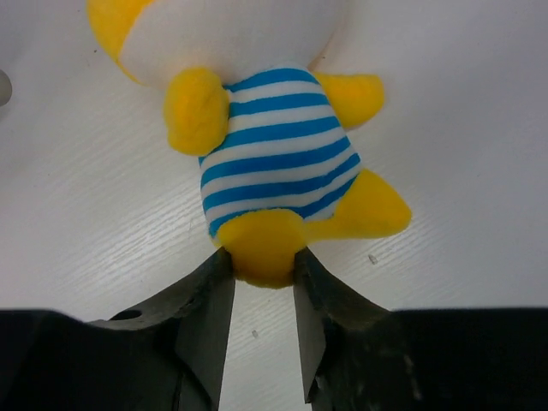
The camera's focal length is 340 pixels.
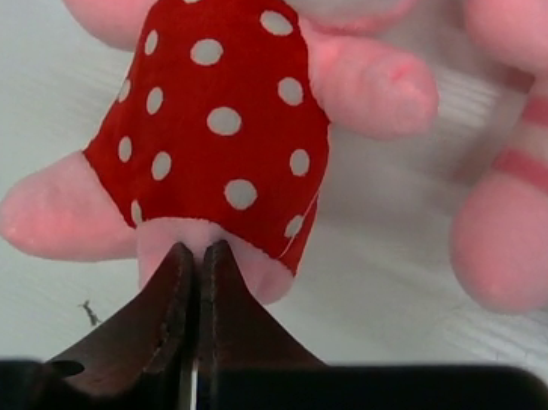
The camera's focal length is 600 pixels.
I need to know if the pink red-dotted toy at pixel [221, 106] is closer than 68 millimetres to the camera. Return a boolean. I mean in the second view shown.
false
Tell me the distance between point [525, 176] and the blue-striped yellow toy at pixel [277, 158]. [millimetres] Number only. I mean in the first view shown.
168
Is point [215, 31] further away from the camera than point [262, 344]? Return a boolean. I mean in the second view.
true
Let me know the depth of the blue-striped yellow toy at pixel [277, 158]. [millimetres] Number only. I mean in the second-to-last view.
134
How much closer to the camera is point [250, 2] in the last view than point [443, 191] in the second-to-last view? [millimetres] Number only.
51
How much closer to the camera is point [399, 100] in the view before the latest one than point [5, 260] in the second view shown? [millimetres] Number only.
75
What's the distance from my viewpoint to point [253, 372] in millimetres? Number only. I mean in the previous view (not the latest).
227
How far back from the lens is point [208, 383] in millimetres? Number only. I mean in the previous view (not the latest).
88
